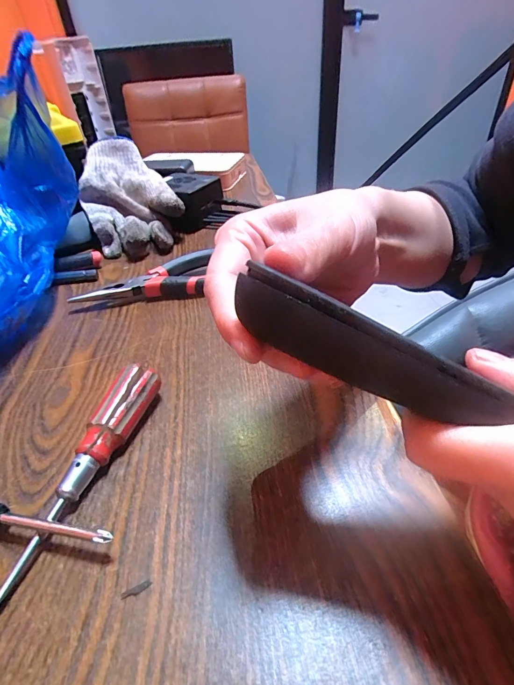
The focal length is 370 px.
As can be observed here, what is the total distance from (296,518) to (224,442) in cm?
6.0

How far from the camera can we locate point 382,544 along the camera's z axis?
16.7cm

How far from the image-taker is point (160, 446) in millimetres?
214

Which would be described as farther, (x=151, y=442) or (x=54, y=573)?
(x=151, y=442)

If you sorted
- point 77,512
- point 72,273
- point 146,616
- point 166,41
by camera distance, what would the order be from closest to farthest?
point 146,616 < point 77,512 < point 72,273 < point 166,41

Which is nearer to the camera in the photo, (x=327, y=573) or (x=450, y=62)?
(x=327, y=573)

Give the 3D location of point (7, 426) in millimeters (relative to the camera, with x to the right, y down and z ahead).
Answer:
(-157, 53, 231)

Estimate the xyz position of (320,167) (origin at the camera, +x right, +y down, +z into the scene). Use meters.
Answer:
(0.306, -0.839, 1.760)

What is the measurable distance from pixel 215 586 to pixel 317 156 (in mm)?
1851

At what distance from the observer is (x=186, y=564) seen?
16.4 cm

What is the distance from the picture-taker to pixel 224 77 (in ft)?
3.881

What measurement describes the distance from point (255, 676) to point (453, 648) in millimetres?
74

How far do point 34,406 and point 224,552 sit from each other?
0.163 metres

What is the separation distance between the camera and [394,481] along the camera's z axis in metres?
0.190

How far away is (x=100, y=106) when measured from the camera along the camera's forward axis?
1.363 m

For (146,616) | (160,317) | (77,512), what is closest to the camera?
(146,616)

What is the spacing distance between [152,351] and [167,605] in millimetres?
173

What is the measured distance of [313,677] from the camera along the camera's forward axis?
0.433ft

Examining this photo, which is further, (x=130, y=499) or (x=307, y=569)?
(x=130, y=499)

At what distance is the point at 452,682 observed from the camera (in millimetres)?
129

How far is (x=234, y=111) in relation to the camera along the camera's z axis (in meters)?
1.216

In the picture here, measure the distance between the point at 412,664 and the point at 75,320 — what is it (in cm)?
32.1

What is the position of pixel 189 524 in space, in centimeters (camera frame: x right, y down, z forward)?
(-3.3, 8.8, 17.8)
